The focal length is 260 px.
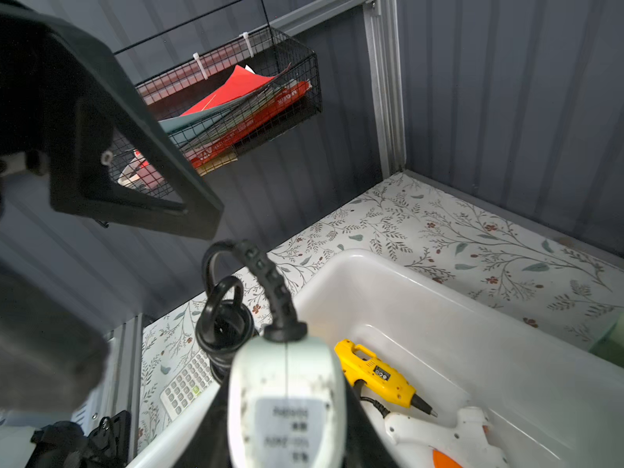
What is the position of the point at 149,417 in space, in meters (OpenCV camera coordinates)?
(-0.267, 0.281, 0.411)

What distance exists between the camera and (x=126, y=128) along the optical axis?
10.0cm

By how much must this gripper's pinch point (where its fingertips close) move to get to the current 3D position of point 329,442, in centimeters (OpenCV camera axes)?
(1.2, -0.3, -3.2)

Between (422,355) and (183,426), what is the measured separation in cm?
31.1

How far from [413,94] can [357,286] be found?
0.447 meters

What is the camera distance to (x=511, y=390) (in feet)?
1.029

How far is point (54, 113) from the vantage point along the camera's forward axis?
0.091m

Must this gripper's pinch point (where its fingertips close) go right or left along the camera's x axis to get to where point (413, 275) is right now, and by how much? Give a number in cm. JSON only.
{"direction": "right", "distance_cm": 13.6}

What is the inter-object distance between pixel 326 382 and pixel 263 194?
573 mm

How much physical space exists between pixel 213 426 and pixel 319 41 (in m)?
0.616

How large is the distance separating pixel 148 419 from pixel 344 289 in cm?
37.6

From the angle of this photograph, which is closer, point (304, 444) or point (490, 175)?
point (304, 444)

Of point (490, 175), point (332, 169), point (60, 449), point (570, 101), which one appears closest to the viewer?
point (60, 449)

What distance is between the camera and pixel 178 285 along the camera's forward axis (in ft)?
1.968

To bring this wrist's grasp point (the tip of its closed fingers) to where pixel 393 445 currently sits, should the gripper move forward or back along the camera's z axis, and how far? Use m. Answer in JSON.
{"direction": "forward", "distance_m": 0.218}

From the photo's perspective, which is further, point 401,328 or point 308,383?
point 401,328

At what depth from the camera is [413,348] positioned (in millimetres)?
388

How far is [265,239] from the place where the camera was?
2.213 feet

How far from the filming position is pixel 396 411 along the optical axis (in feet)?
1.097

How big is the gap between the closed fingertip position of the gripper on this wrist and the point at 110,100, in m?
0.120

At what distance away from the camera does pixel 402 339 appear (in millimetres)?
400

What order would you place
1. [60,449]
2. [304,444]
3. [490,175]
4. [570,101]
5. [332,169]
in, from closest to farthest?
[304,444] < [60,449] < [570,101] < [490,175] < [332,169]

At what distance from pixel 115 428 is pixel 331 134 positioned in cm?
66.6

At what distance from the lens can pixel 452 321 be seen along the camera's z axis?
33.5 centimetres

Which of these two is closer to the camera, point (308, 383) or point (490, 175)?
point (308, 383)

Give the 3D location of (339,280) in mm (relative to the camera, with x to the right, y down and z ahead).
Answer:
(39, 63, 389)

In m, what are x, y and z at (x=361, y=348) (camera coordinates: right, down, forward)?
(0.069, 0.153, 0.387)
